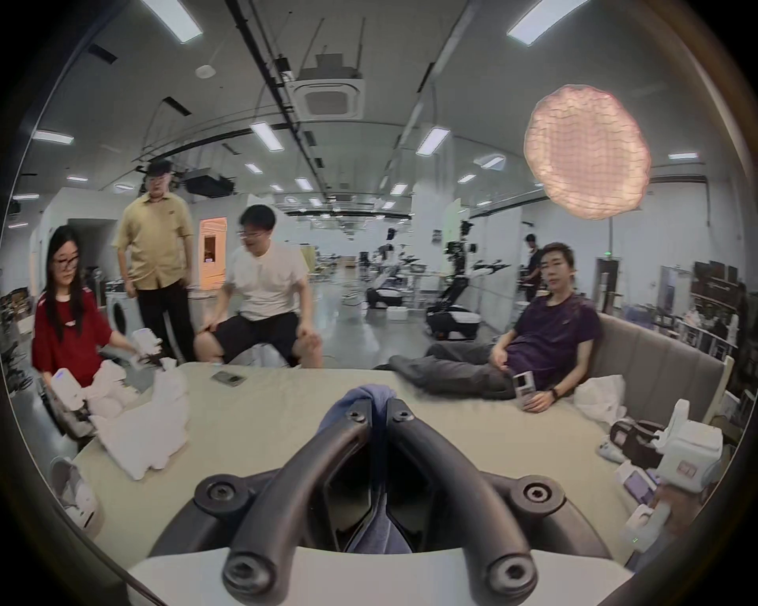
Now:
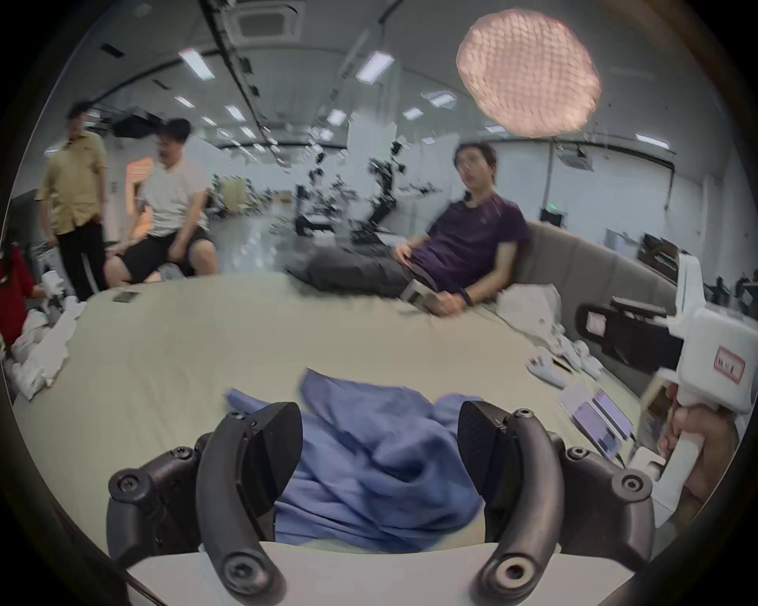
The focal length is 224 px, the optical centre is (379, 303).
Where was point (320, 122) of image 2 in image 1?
[382, 192]
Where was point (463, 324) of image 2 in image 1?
[550, 418]
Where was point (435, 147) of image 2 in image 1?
[497, 219]
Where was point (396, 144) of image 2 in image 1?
[464, 224]
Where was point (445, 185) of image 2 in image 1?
[513, 258]
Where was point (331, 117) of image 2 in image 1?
[393, 189]
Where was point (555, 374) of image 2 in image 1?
[616, 453]
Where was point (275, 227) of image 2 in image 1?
[347, 298]
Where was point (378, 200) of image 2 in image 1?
[450, 278]
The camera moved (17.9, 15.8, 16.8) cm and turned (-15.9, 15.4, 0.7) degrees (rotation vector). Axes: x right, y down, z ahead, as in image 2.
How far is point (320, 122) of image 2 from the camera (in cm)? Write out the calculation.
In image 1: (382, 192)
Lens distortion: too large to triangulate
Depth by eye ~ 515.7 cm
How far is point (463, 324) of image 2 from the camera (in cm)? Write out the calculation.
In image 1: (550, 418)
Lens distortion: too large to triangulate
Depth by eye ~ 65.4 cm
